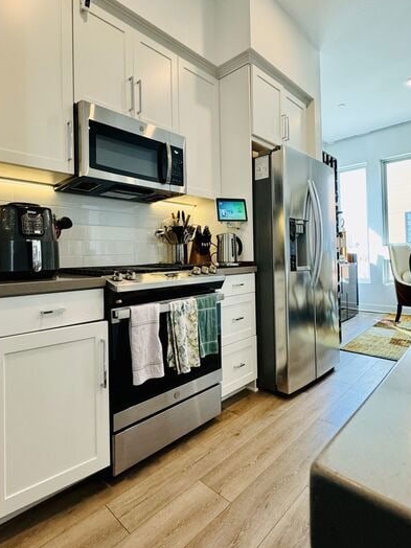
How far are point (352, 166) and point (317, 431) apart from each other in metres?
4.98

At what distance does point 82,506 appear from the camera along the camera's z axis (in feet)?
4.62

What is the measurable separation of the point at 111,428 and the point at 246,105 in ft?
7.49

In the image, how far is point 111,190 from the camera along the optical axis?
1.99m

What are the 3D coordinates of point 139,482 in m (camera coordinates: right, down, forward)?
(-0.31, 0.95, 1.54)

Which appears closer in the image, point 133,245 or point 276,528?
point 276,528

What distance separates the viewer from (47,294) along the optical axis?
1.27m

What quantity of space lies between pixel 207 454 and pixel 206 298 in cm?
80

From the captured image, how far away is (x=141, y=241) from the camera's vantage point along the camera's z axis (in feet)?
7.71

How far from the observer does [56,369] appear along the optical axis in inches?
51.2

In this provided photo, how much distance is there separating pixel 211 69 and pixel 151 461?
2.71 m

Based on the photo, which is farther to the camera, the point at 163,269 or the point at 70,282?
the point at 163,269

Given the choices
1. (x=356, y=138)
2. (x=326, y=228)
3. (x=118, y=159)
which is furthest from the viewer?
(x=356, y=138)

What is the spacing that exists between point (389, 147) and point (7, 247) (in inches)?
230

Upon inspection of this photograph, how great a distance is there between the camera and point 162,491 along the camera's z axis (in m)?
1.49

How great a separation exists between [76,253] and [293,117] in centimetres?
221

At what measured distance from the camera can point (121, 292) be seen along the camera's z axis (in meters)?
1.44

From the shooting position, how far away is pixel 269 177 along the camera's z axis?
7.66ft

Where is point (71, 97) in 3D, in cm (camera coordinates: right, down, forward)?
(-73, -97, 167)

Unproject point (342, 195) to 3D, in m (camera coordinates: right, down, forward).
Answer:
(2.44, -1.44, 5.84)

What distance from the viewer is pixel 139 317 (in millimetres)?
1516

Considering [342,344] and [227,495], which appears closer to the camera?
[227,495]

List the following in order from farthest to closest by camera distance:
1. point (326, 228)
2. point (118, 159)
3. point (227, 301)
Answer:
1. point (326, 228)
2. point (227, 301)
3. point (118, 159)
